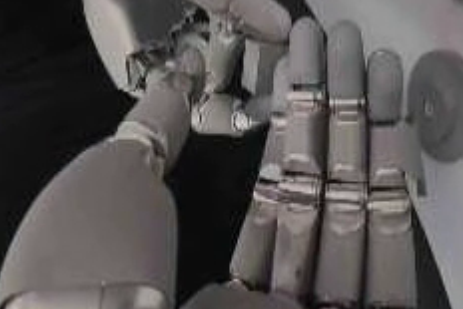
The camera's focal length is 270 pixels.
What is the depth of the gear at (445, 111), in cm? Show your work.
True span ≈ 5.9 cm
Edges: (445, 50), (445, 162)
Span in the image = 162 − 50 = 112 px
Depth = focal length × true span / span in the image = 270 × 5.9 / 112 = 14.2 cm
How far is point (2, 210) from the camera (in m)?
0.920
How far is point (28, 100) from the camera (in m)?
1.323
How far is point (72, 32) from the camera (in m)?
1.511
